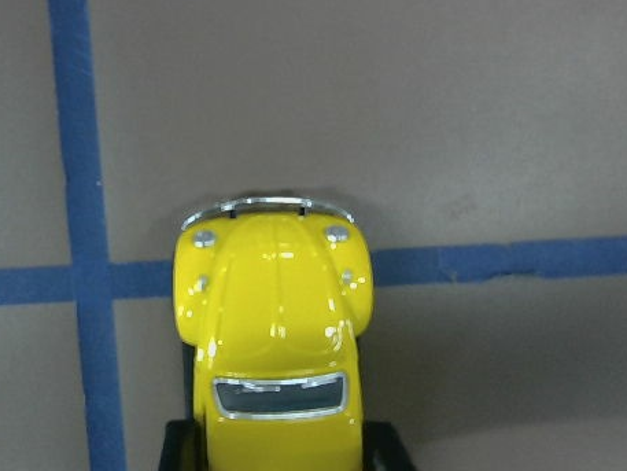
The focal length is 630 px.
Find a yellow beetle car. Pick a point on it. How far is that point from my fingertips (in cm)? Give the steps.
Where the fingertips would meet: pixel (279, 459), depth: about 16.0 cm
Yellow beetle car: pixel (273, 273), depth: about 14.4 cm
Forward = object depth - fingertip depth = 14.4 - 16.0 = -1.6 cm
Right of the fingertips: about -0.3 cm
Down from the fingertips: about -4.8 cm
Straight-line distance = sqrt(forward^2 + right^2 + down^2) = sqrt((-1.6)^2 + (-0.3)^2 + (-4.8)^2) = 5.1 cm
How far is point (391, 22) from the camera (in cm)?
16.5
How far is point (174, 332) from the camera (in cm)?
17.4
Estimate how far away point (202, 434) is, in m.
0.14
